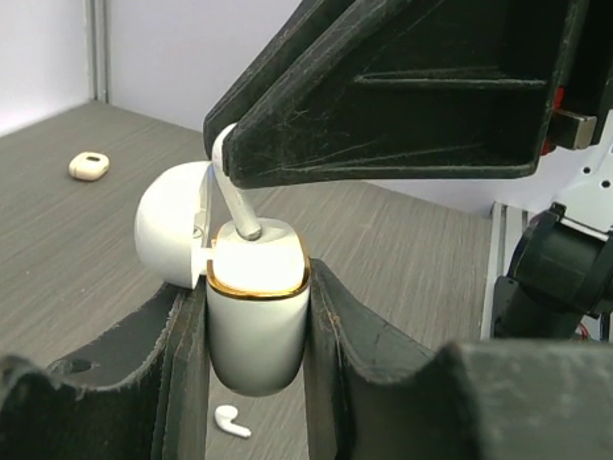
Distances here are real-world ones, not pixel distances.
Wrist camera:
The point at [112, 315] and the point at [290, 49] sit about 40.0cm from each other.
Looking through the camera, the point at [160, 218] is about 10.0cm away.
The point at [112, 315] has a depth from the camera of 47.2cm.
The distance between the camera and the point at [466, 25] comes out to 12.4cm.
